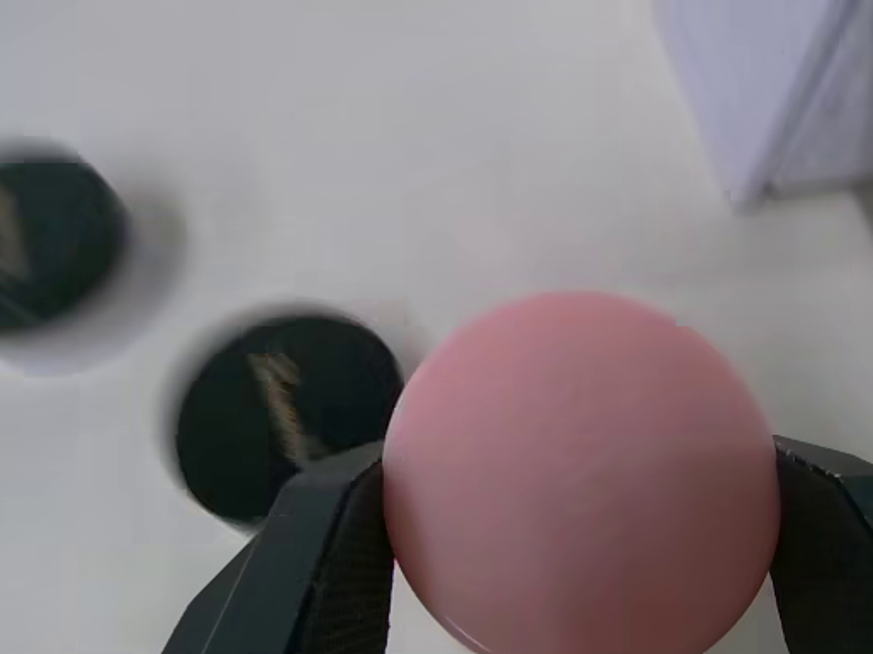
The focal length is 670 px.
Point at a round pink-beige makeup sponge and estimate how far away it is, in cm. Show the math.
Position in the image: (583, 471)
Edges: (386, 490), (777, 490)
Size in the image = 777 − 386 = 391 px
Real size ≈ 4.9 cm
Distance from the camera = focal length × real size ÷ size in the image = 670 × 4.9 ÷ 391 = 8.4 cm
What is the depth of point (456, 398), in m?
0.085
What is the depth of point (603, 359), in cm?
8.5
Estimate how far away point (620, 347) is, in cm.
8.6
